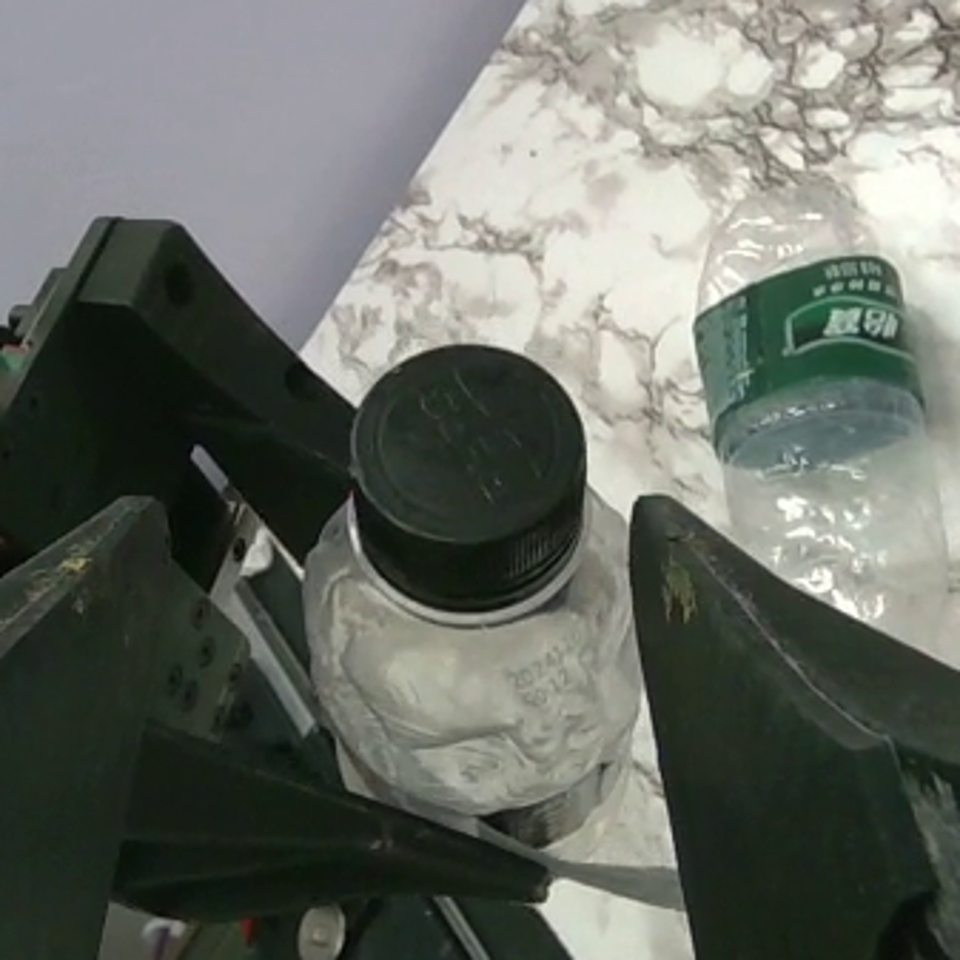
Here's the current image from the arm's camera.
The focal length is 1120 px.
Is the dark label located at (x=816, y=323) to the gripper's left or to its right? For the dark label located at (x=816, y=323), it's right.
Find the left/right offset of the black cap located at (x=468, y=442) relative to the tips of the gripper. Just about 1.0 centimeters to the right.
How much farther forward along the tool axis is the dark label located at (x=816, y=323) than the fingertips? About 17.9 centimeters, forward only.
